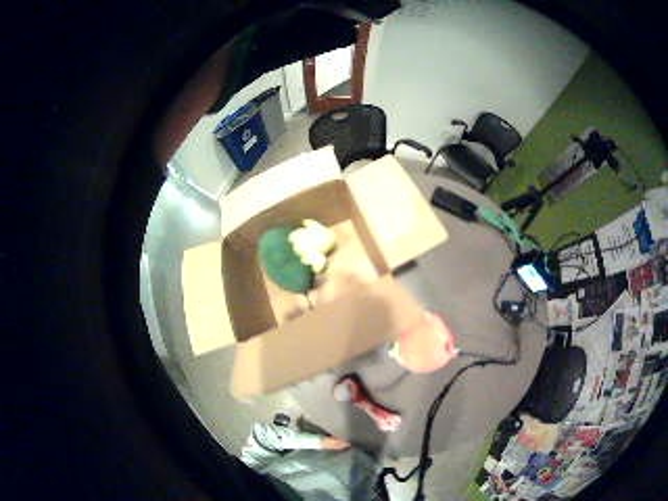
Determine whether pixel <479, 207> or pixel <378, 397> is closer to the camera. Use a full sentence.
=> Between pixel <479, 207> and pixel <378, 397>, the lens is nearest to pixel <378, 397>.
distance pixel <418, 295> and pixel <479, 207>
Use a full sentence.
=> The Euclidean distance from pixel <418, 295> to pixel <479, 207> measures 35.2 cm.
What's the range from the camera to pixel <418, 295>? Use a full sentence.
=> Pixel <418, 295> is at a depth of 37.7 cm.
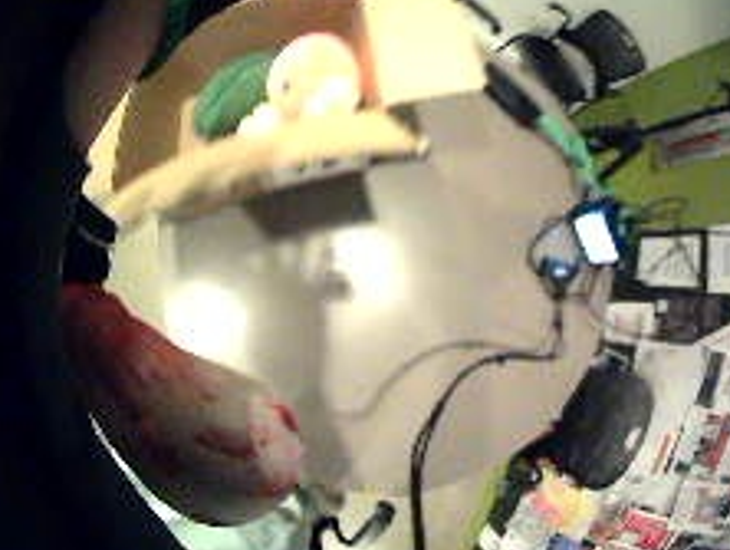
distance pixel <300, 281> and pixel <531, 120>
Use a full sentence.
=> The Euclidean distance from pixel <300, 281> to pixel <531, 120> measures 49.7 cm.
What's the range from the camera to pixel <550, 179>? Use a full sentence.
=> Pixel <550, 179> is at a depth of 37.8 cm.
